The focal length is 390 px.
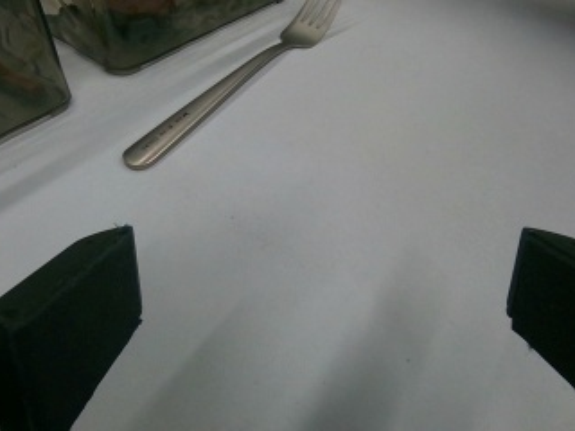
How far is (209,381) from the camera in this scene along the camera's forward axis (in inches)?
4.57

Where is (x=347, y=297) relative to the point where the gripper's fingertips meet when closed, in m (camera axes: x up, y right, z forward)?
(-0.022, 0.011, 0.026)

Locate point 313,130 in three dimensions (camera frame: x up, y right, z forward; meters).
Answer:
(0.042, 0.013, 0.194)

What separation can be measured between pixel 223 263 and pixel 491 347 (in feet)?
0.324

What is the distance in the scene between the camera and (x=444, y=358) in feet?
0.428

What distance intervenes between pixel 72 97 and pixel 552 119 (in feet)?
0.872

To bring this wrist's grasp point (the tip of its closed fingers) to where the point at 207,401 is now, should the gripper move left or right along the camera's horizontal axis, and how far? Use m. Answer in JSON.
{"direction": "left", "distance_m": 0.033}

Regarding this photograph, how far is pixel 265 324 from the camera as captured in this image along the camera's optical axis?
5.09 inches

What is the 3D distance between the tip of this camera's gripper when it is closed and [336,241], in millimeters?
42

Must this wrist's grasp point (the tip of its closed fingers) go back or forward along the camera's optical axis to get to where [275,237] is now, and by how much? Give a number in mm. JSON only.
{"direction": "forward", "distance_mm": 37}

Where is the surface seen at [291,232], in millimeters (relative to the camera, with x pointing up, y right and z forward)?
(-7, 2, 154)

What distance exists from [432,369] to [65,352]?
0.109 metres

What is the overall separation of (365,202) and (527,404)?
0.092 m

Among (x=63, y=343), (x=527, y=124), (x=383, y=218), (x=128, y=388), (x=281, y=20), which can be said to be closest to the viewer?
(x=63, y=343)

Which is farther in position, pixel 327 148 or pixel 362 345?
pixel 327 148

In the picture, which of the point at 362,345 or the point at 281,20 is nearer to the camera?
the point at 362,345

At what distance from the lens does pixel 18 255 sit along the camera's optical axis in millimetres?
132

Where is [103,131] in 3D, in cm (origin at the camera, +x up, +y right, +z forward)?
(3.7, -8.2, 17.3)

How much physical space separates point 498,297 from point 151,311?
0.416 ft

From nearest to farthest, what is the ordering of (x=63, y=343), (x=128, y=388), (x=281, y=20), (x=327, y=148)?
(x=63, y=343) → (x=128, y=388) → (x=327, y=148) → (x=281, y=20)

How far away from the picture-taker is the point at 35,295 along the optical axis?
0.204 ft

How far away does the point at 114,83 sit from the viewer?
0.638 ft

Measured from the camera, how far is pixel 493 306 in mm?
146

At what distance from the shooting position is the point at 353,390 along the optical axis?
4.72 inches

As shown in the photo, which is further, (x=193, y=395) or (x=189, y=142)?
(x=189, y=142)

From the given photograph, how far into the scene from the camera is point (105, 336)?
76mm

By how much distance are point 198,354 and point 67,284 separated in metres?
0.064
